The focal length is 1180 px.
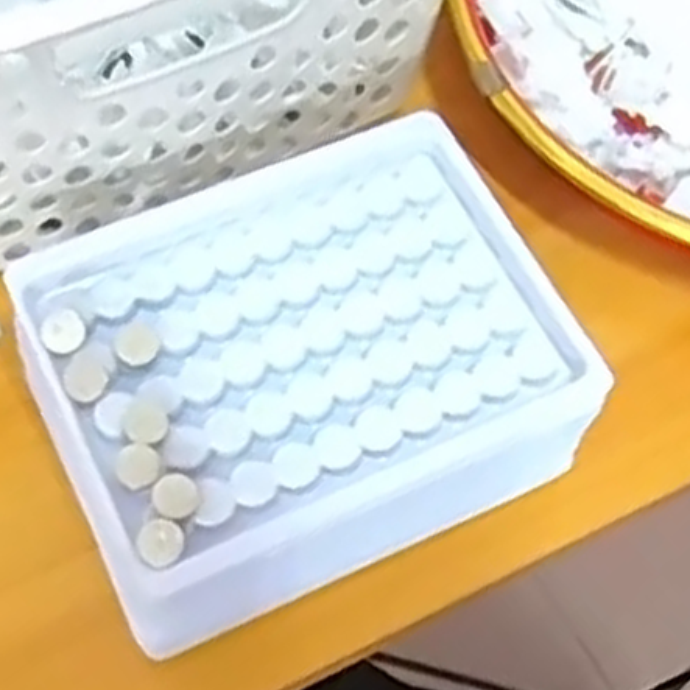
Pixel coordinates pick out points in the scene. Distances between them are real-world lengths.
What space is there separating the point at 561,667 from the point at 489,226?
56.7cm

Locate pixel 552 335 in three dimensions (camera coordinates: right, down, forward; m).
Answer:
(0.055, -0.002, 0.319)

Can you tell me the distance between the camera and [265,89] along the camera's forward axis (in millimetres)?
341

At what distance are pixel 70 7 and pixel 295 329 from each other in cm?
9.7

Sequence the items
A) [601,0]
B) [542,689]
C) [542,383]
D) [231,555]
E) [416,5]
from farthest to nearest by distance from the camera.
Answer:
[542,689] > [601,0] > [416,5] > [542,383] > [231,555]

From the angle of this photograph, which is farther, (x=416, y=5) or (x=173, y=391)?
(x=416, y=5)

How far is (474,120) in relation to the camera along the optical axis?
0.40 m

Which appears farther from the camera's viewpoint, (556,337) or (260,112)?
(260,112)

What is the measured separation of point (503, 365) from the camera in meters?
0.31

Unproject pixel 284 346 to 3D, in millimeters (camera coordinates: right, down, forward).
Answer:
(-16, 0, 306)

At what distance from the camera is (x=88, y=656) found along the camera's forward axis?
0.31 meters

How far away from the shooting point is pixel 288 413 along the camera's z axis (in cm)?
29.7

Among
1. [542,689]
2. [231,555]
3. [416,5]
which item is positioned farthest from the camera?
[542,689]

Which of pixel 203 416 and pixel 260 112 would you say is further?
pixel 260 112

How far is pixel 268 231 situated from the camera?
323 mm

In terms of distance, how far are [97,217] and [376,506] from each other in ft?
0.42

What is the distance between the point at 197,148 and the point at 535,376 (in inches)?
4.71

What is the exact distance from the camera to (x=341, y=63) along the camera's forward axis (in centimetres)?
35.0

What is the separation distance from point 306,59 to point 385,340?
89mm

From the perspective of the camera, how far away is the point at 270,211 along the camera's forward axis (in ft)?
1.07

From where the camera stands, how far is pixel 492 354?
0.31 meters

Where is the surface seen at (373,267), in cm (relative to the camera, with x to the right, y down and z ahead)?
(0.7, -2.1, 32.1)

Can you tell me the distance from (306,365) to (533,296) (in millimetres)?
65
